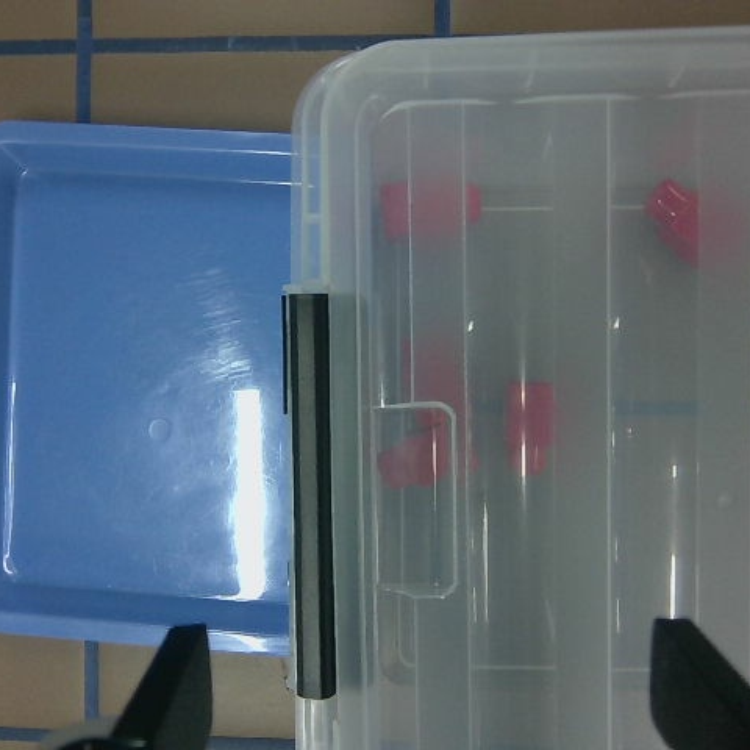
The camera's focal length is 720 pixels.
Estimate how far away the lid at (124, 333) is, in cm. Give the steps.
Actual span: about 33.1 cm
Edge pixels: (115, 639), (131, 128)
Apparent span = sqrt((131 - 115)^2 + (639 - 128)^2) = 511 px
Depth = focal length * actual span / apparent span = 720 * 33.1 / 511 = 46.6 cm
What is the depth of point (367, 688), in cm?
32.3
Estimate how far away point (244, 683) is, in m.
0.497
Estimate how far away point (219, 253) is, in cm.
48.4
